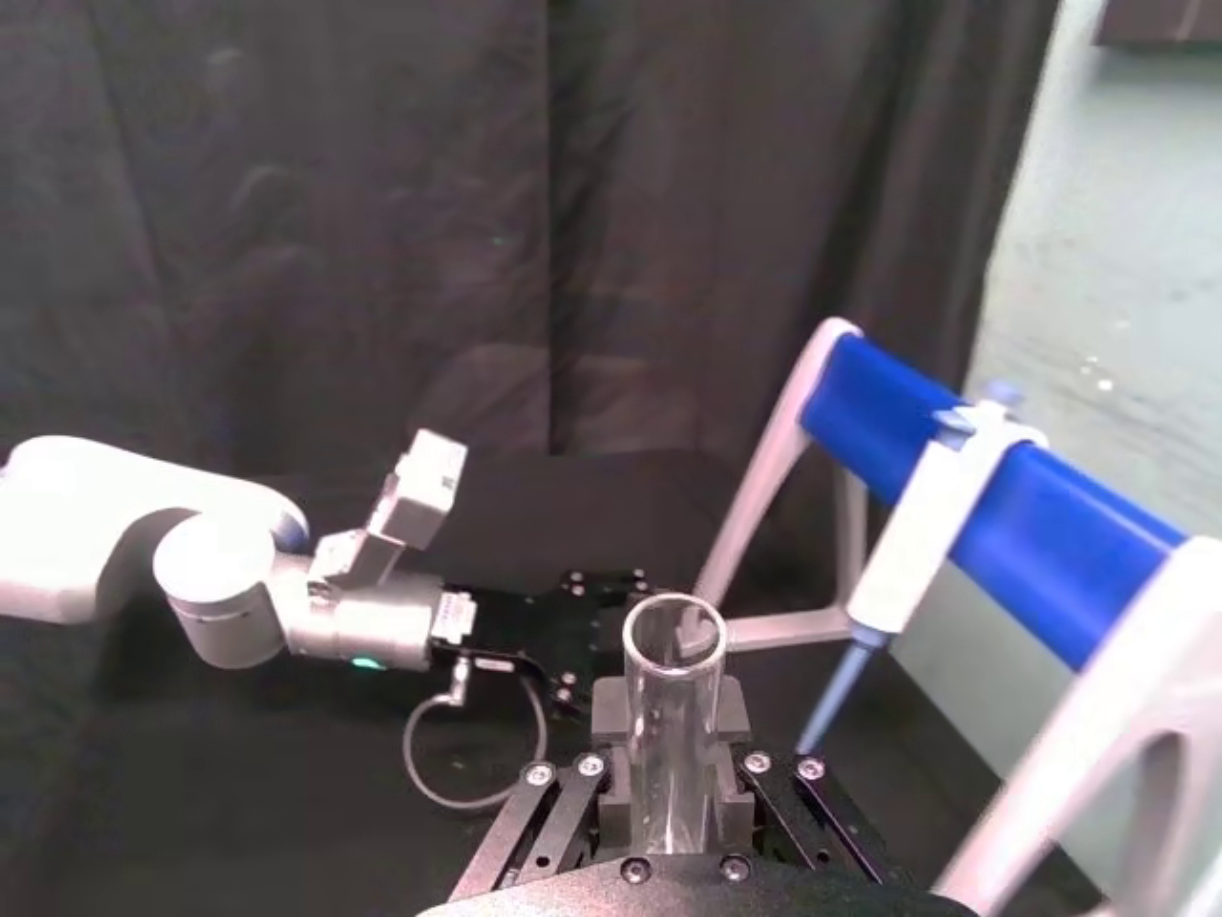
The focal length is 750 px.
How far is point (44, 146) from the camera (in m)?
0.632
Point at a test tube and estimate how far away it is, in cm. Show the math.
Pixel: (673, 631)
Edges: (629, 723), (715, 723)
Size in pixels = 715 − 629 = 86 px
Actual size ≈ 1.6 cm
Depth = focal length × actual size / size in pixels = 750 × 1.6 / 86 = 14.0 cm
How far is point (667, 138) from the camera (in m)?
0.744
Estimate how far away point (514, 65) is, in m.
0.678
